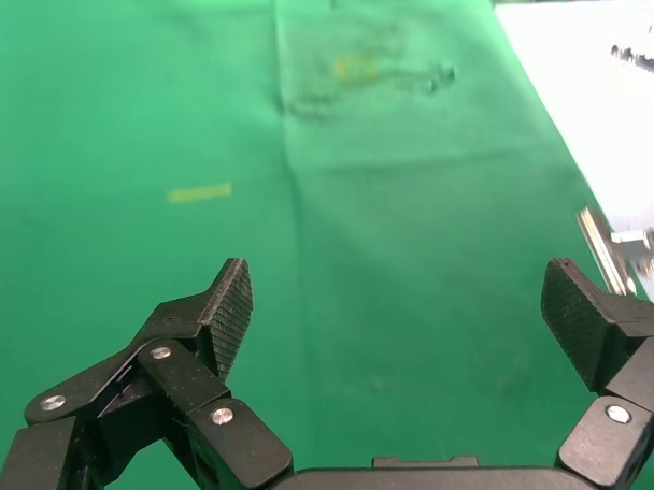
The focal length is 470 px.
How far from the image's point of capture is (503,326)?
319 millimetres

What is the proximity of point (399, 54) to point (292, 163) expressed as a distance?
0.621ft

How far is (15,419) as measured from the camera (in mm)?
312

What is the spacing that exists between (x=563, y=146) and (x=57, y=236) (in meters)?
0.435

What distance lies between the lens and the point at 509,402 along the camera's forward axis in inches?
11.41

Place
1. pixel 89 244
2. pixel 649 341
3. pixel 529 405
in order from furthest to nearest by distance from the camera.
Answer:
pixel 89 244 → pixel 529 405 → pixel 649 341

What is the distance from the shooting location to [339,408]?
11.74 inches

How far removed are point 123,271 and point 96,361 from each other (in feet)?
0.230

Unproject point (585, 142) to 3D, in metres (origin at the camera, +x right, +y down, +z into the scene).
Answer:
(0.322, -0.128, 0.554)

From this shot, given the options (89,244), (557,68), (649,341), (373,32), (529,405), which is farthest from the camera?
(557,68)

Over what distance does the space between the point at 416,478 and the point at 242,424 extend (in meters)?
0.032

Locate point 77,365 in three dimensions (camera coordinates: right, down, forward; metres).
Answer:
(-0.165, 0.081, 0.328)

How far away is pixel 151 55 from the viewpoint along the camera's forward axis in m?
0.517

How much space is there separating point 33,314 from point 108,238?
74mm

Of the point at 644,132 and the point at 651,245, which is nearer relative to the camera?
the point at 651,245

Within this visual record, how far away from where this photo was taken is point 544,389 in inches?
11.50

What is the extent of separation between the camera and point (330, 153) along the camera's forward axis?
423mm

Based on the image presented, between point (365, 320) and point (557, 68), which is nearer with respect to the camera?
point (365, 320)

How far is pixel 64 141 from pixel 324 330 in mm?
307

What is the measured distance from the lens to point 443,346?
1.031 feet

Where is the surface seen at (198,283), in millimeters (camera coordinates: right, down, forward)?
(-94, 28, 357)

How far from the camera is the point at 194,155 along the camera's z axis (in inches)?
16.99

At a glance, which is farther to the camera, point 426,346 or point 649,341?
point 426,346
